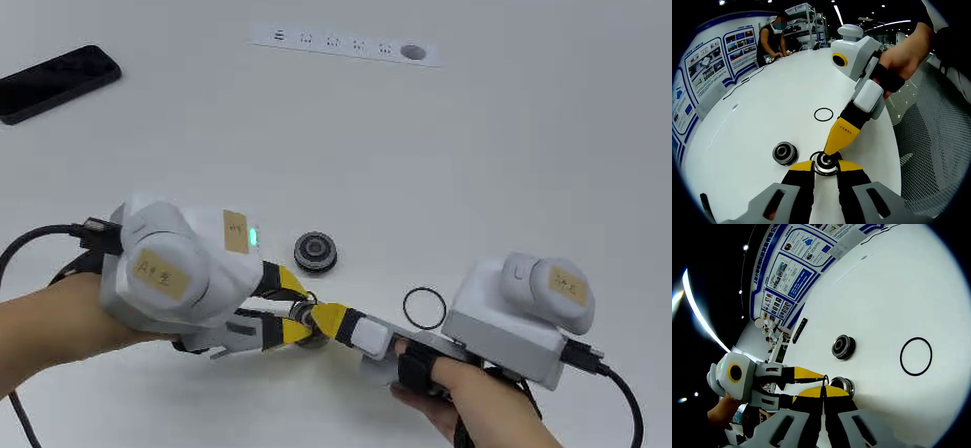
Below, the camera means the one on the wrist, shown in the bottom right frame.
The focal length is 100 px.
Q: When you look at this photo, can you tell me which of the two, the spot at pixel (775, 340) or the spot at pixel (745, 326), is positioned farther away from the camera that took it?
A: spot at pixel (745, 326)
Q: Determine whether the spot at pixel (776, 270) is positioned farther from the camera than the spot at pixel (751, 372).
A: Yes.
Q: Does the spot at pixel (816, 278) lie beyond 1 m of the camera?
A: Yes.
Q: The spot at pixel (775, 340) and the spot at pixel (816, 278): distance? [meters]
A: 1.7
Q: Depth to the spot at pixel (749, 311), please. [meters]
A: 3.1
Q: What's the 3D distance the spot at pixel (745, 326) to the spot at pixel (751, 372)? [meters]
A: 4.7
